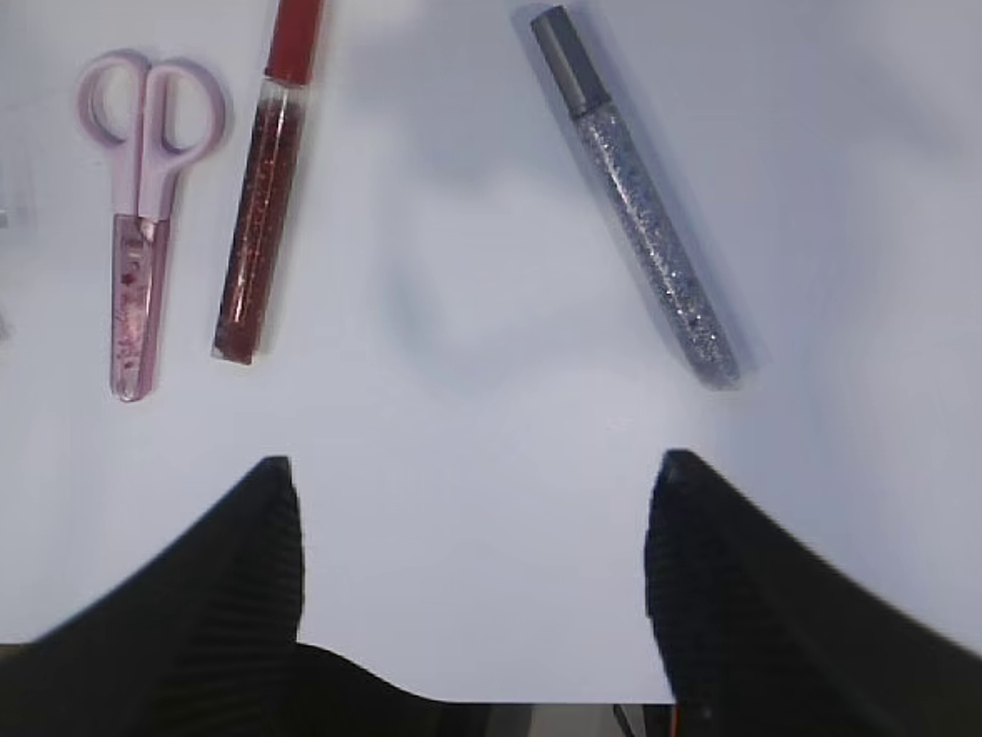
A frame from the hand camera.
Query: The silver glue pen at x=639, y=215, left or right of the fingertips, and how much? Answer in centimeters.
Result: It's 5.5 centimeters right.
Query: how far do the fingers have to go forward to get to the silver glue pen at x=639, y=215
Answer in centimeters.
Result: Looks like 14.0 centimeters.
